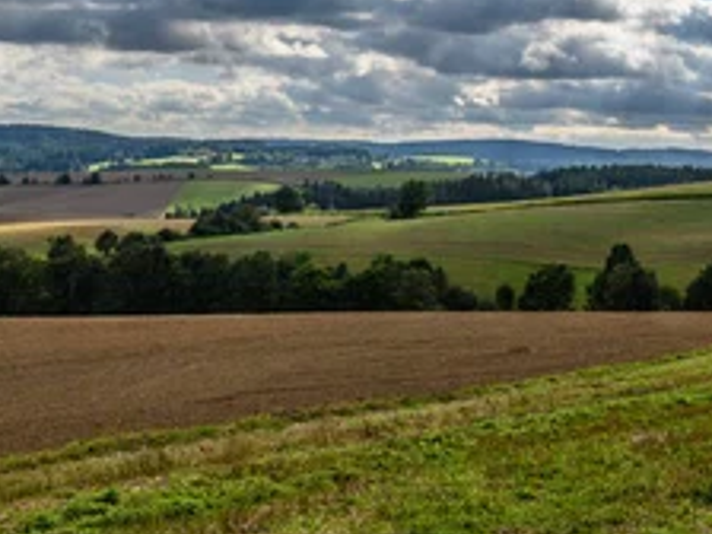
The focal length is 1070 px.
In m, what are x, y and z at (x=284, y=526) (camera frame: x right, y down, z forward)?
(-1.01, 3.80, 15.87)

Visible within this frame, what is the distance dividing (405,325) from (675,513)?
49.3m

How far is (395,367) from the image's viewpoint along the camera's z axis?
150ft

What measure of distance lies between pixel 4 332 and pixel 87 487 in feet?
163

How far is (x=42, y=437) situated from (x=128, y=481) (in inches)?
474

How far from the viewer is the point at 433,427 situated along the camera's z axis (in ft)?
84.7

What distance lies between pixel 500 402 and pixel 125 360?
26004 millimetres

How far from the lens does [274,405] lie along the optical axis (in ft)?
120

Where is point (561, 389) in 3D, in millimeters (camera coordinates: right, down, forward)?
(6623, 3952, 34012)

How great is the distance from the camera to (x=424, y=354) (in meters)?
49.8

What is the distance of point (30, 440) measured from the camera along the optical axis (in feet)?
105

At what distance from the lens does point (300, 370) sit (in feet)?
150

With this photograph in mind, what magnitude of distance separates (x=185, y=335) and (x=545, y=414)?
39.4 m

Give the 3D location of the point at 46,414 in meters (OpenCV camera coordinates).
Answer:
(-10.34, 4.99, 37.04)

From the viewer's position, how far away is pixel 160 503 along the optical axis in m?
17.9

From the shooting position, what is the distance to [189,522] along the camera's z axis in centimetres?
1649

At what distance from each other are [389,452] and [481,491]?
14.1 feet

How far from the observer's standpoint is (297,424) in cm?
3146
